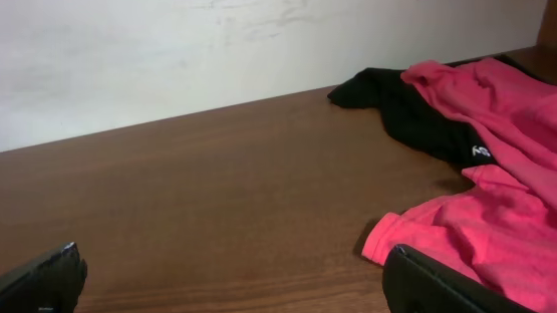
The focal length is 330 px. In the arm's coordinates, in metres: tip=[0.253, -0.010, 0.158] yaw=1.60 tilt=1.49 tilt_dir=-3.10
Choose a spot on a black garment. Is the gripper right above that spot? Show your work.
Black garment: pixel (433, 134)
Where the gripper would land: below the image
Offset right in the image ~ 0.211 m
Offset up in the image ~ 0.276 m
Image right, in the arm's axes = (cos(yaw), sin(yaw)) = (cos(1.60), sin(1.60)) = (-0.029, 1.000)
Image up, in the arm's axes = (-sin(yaw), cos(yaw)) = (-1.000, -0.029)
Move = offset right * image right + offset up * image up = 0.211 * (-0.029, 1.000) + 0.276 * (-1.000, -0.029) = (-0.282, 0.203) m
New position = tip + move = (0.253, -0.010) + (-0.282, 0.203) = (-0.029, 0.193) m
Length of the move = sqrt((-0.282)**2 + 0.203**2) = 0.347 m
Lined up (within 0.02 m)? 0.347 >= 0.02, so no
